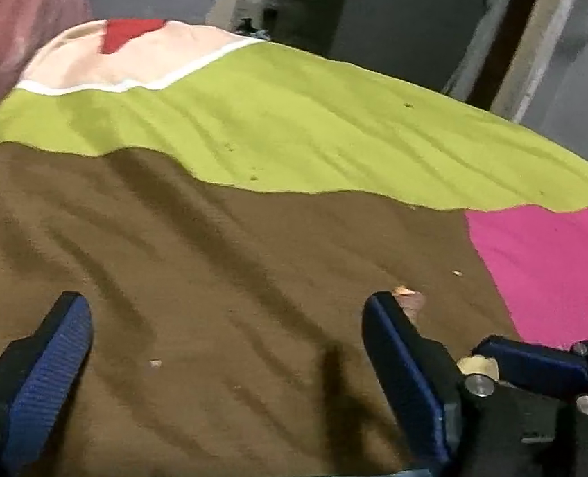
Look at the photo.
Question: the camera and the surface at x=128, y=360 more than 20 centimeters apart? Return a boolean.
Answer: False

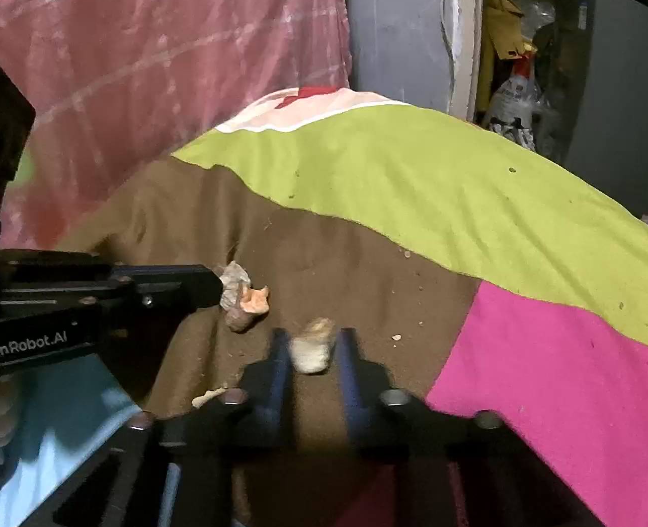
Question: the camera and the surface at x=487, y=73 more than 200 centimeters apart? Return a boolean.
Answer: False

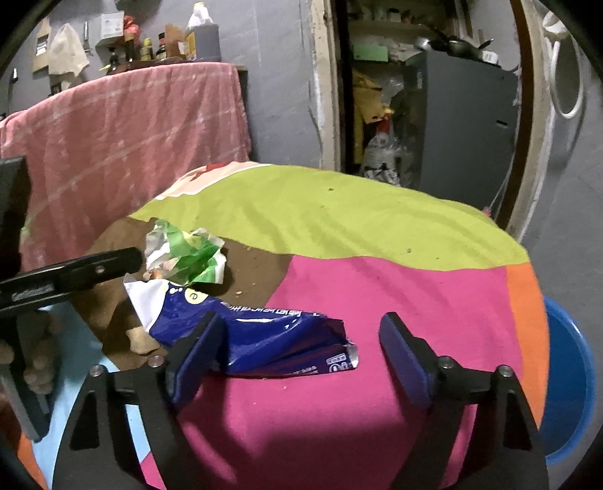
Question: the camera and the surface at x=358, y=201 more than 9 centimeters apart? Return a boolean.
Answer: True

